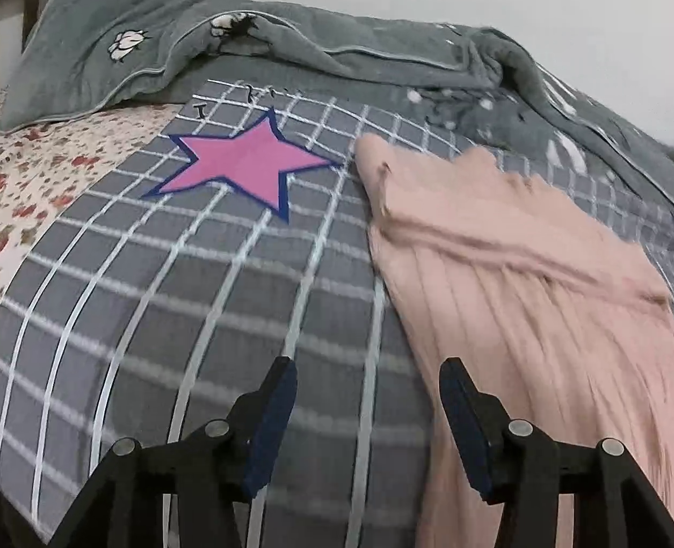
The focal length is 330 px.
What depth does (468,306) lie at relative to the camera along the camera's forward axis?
0.604ft

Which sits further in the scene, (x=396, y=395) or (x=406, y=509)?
(x=396, y=395)

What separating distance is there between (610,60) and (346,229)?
3.062 feet

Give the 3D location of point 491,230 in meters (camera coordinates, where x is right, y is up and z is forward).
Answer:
(0.114, 0.033, 0.226)

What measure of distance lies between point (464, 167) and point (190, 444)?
38.3 cm

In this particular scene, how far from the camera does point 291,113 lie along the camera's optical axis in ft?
1.12

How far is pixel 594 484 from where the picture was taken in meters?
0.05

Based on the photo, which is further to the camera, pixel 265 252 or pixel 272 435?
pixel 265 252

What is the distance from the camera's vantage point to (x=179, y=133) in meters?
0.30

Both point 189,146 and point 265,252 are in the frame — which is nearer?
point 265,252

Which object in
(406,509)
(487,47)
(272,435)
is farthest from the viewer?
(487,47)

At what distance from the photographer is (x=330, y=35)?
403 mm

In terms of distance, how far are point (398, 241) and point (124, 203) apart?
8.12 inches

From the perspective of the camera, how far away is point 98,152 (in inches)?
10.82

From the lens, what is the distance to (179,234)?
0.20 m

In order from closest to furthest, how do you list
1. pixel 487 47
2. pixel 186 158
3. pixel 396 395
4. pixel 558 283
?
pixel 396 395
pixel 558 283
pixel 186 158
pixel 487 47

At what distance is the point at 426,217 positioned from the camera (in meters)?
0.22

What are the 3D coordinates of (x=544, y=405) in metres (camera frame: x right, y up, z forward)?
(0.106, -0.068, 0.136)

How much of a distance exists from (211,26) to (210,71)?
7.3cm

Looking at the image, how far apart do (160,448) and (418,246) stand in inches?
7.43

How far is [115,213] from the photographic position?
7.91 inches

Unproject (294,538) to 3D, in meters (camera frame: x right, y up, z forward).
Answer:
(-0.021, -0.110, 0.105)

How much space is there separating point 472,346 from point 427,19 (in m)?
0.84
